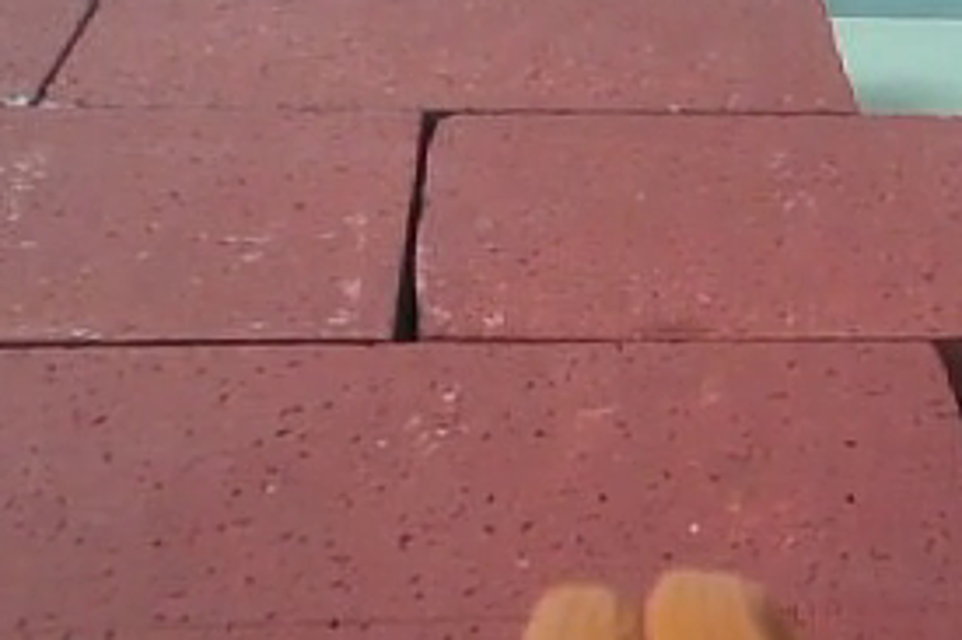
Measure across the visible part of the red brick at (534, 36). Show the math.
Physical size: about 23.5 cm
Edge pixels: (90, 29), (835, 42)
Size in pixels = sqrt((835 - 90)^2 + (42 - 29)^2) = 745 px
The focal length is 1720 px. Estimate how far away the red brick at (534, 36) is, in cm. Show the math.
Depth = focal length * physical size / size in pixels = 1720 * 23.5 / 745 = 54.3 cm
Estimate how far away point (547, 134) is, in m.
0.49
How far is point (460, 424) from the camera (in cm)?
37.1
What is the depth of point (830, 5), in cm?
69.9
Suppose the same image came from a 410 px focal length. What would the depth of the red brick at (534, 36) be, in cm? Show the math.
Depth = focal length * physical size / size in pixels = 410 * 23.5 / 745 = 12.9 cm
